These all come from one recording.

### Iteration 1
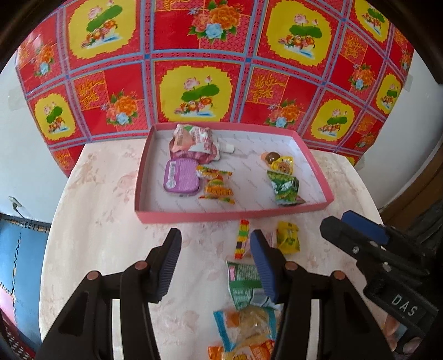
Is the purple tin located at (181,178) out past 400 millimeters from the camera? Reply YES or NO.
NO
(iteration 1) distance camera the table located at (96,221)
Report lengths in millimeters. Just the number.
185

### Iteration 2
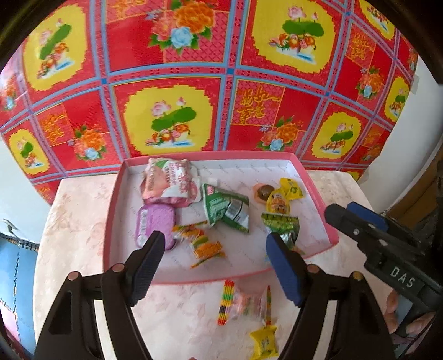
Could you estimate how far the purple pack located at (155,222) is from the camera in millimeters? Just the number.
184
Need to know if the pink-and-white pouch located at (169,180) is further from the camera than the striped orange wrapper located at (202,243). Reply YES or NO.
YES
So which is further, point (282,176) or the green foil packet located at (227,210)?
point (282,176)
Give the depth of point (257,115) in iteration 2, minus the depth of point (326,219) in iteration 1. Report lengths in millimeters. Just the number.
101
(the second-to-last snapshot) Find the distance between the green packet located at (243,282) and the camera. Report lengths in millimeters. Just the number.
143
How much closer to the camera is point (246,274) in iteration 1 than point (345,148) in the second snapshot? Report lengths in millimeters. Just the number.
116
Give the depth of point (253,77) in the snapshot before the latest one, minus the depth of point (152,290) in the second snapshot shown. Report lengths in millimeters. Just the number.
68
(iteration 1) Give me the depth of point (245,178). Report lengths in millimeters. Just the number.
256
